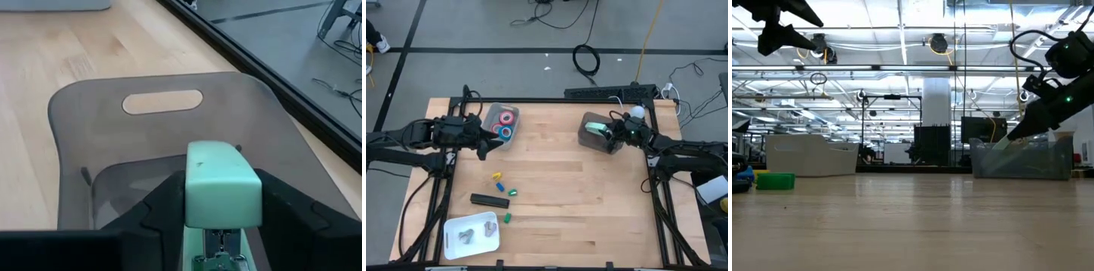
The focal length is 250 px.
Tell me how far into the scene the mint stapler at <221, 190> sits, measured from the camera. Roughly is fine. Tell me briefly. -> 88 millimetres.
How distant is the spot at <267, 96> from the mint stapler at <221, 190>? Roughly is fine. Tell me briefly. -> Approximately 95 millimetres.
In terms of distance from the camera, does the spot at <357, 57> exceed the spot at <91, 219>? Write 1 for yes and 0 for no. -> 1
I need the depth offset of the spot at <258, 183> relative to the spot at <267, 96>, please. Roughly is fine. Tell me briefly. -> -72 millimetres, approximately.
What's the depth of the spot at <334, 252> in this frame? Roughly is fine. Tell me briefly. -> Roughly 50 millimetres.
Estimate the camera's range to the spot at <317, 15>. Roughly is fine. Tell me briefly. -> Maybe 2697 millimetres.
